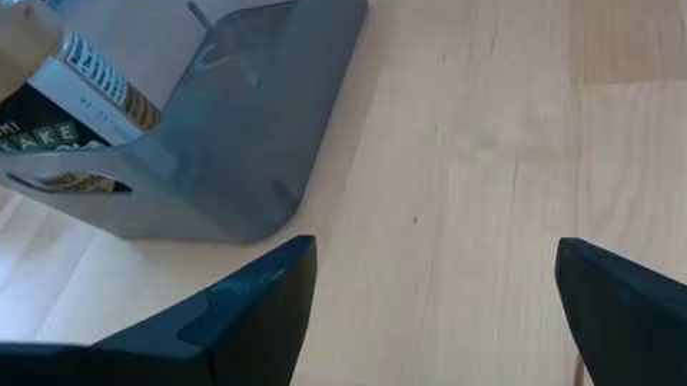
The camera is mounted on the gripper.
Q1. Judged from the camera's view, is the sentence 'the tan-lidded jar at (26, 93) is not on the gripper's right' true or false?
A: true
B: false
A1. A: true

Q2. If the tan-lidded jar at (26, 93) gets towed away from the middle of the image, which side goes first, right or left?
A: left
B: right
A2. A: left

